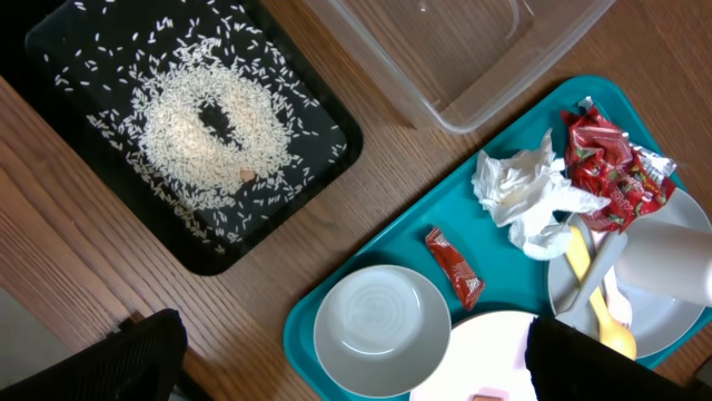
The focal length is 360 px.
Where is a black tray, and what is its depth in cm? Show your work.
Pixel: (62, 33)
Edges: (99, 175), (276, 24)
Size in pixels = sqrt((276 - 99)**2 + (175 - 24)**2) = 233 px
True size ~ 20.2 cm
Depth = focal length * true size / size in pixels = 360 * 20.2 / 233 = 31.2 cm
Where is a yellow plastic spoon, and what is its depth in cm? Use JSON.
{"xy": [616, 335], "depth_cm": 36.0}
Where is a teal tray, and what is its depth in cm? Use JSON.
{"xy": [448, 209], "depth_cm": 35.5}
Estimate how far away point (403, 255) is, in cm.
35.5
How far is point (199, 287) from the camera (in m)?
0.341
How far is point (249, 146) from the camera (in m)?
0.328
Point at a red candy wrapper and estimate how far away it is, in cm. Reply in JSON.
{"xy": [468, 284], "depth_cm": 34.8}
